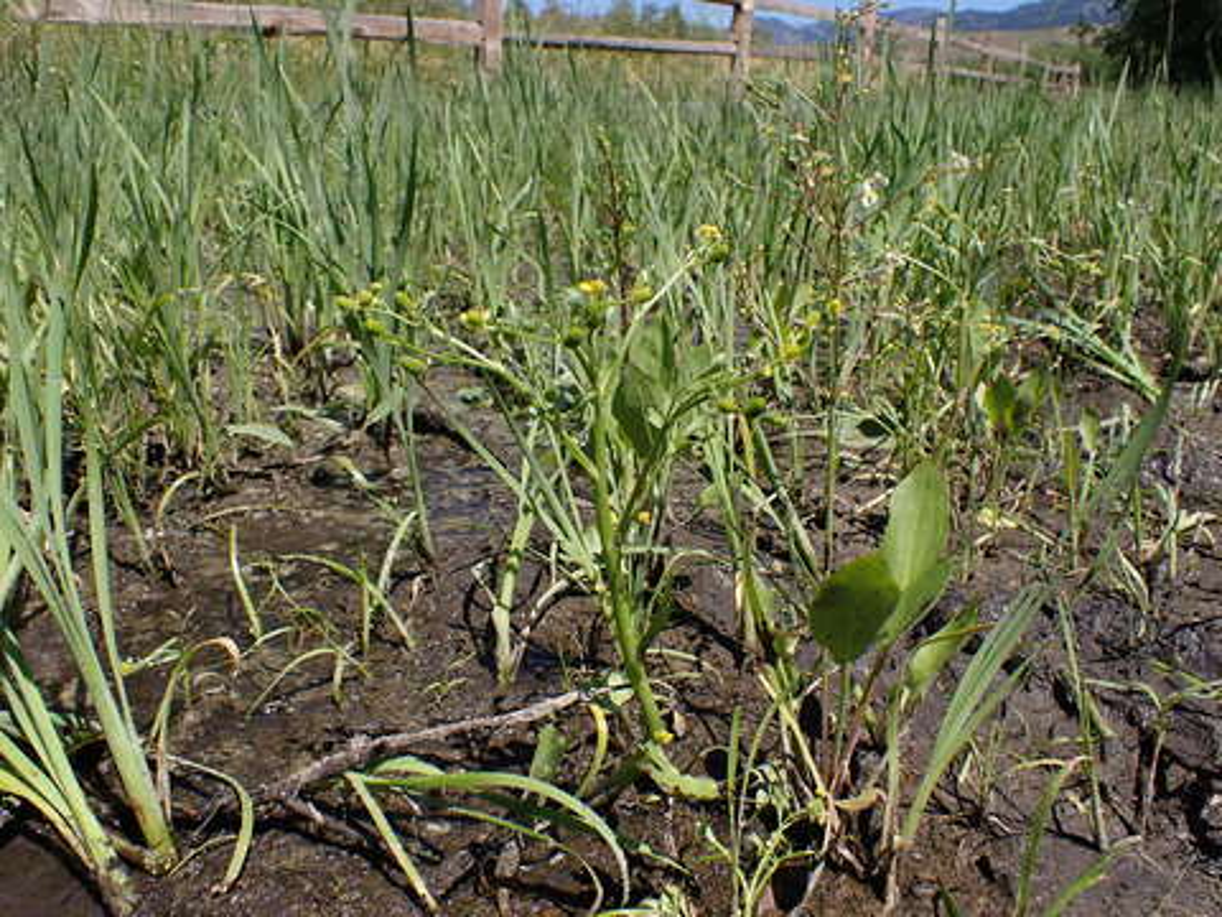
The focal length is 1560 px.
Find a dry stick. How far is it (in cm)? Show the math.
Pixel: (403, 745)
Opposite edges: (255, 793), (599, 691)
Apparent span = √((599 - 255)² + (793 - 691)²) = 359 px
Physical span ≈ 19.9 cm
Depth = focal length × physical span / apparent span = 1560 × 19.9 / 359 = 86.5 cm
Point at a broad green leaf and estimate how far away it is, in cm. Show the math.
Pixel: (917, 526)
Opposite edges: (902, 589), (930, 462)
Apparent span = √((930 - 902)² + (589 - 462)²) = 130 px
Physical span ≈ 6.7 cm
Depth = focal length × physical span / apparent span = 1560 × 6.7 / 130 = 80.4 cm
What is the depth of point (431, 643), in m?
1.033
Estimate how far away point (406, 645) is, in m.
1.028
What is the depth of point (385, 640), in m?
1.035
